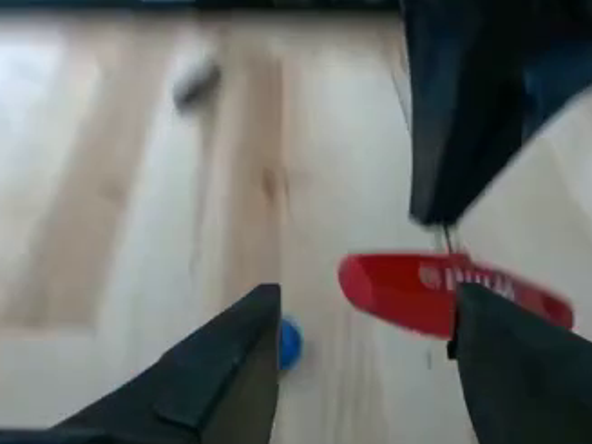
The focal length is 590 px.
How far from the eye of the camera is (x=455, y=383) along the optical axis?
25.6 centimetres

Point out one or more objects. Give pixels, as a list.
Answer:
- red handle (446, 289)

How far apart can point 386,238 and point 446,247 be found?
33mm

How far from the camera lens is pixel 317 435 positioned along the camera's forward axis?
23.9 centimetres

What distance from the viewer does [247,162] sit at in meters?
0.366

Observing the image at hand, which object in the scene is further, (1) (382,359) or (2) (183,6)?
(2) (183,6)

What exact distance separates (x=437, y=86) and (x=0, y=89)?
1.180 feet

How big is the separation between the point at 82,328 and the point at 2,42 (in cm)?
30.5

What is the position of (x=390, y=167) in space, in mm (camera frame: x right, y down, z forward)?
(59, -34, 364)

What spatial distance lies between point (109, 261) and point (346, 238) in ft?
0.408

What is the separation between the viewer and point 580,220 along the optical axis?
333mm

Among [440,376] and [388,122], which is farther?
[388,122]

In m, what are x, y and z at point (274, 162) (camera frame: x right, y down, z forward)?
(-0.013, -0.037, 0.367)

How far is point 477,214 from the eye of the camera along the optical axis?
334 mm

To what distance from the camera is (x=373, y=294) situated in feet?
0.493

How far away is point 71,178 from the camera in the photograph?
13.87 inches

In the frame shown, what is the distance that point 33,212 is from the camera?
1.086 feet

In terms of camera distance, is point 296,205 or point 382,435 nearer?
point 382,435
